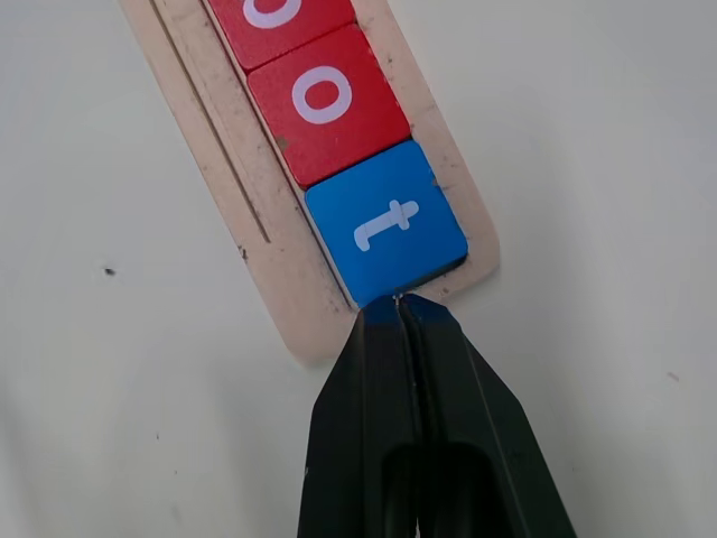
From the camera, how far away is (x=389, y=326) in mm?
78

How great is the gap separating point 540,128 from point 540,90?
0.038 feet

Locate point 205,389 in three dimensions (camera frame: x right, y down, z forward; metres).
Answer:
(-0.042, 0.034, 0.124)

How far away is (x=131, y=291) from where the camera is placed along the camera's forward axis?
129 mm

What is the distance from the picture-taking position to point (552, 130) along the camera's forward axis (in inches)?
5.02

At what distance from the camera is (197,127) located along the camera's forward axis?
12.0cm

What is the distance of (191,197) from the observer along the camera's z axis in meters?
0.13

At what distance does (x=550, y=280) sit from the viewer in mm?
124

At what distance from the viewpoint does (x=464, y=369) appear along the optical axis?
0.07 m

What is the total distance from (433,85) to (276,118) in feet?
0.16

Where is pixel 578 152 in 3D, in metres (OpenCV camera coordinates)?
(0.065, -0.033, 0.127)

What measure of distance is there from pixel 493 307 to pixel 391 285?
3.4cm

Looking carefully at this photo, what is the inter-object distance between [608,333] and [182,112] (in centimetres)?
13.3

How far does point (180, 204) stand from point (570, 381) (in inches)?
4.82

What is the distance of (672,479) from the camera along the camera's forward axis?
121mm

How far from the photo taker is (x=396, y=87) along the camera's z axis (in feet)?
0.39

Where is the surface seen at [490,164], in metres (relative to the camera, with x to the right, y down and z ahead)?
(0.039, -0.030, 0.126)

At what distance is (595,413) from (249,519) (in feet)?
0.33
